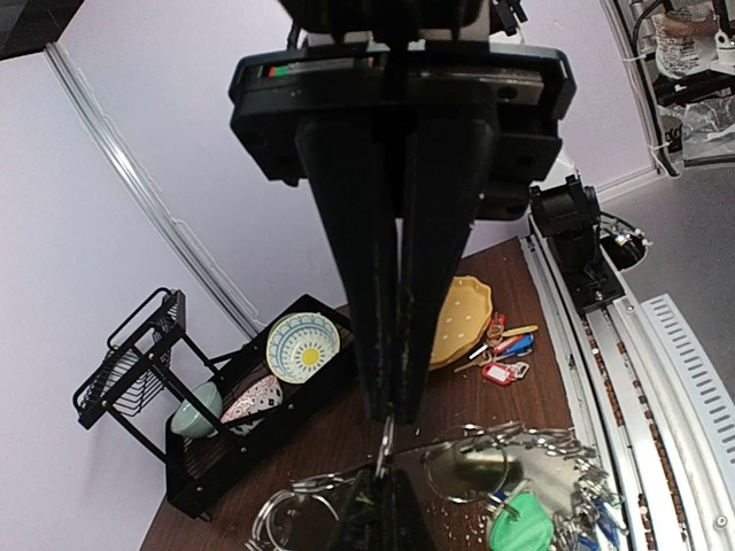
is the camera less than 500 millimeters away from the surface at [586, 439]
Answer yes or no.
yes
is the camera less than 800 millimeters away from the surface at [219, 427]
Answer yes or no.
yes
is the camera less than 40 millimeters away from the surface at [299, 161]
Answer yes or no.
no
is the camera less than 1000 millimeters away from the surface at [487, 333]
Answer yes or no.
yes
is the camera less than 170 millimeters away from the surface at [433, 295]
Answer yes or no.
yes
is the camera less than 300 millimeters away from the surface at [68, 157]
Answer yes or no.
no
